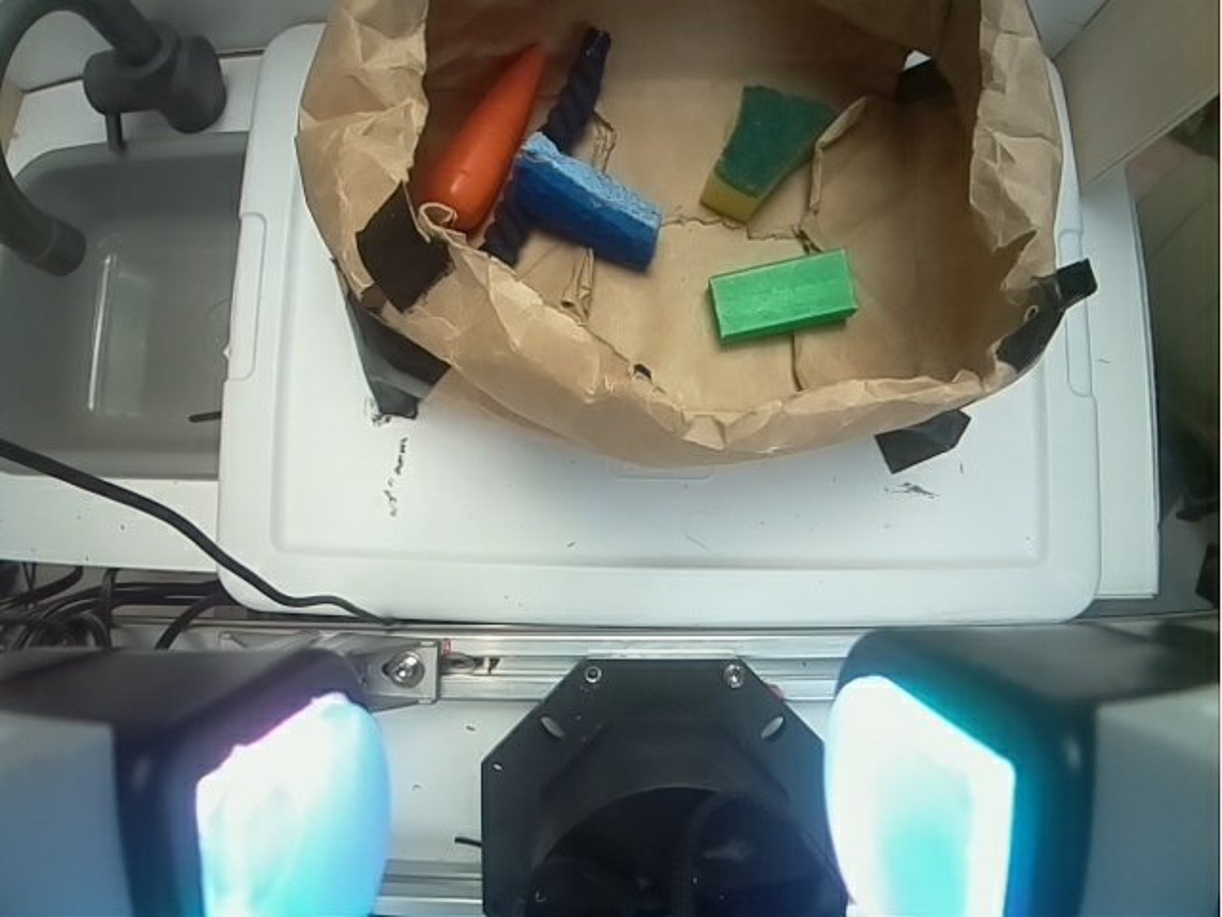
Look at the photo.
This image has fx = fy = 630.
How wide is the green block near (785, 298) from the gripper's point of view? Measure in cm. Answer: 3.1 cm
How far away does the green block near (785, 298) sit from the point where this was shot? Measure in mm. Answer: 272 mm
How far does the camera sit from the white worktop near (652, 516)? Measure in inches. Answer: 11.1 in
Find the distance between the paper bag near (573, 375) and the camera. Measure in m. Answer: 0.167 m
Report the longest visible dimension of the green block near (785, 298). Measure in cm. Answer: 6.1 cm
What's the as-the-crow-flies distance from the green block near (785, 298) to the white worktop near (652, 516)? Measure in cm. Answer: 11.1 cm
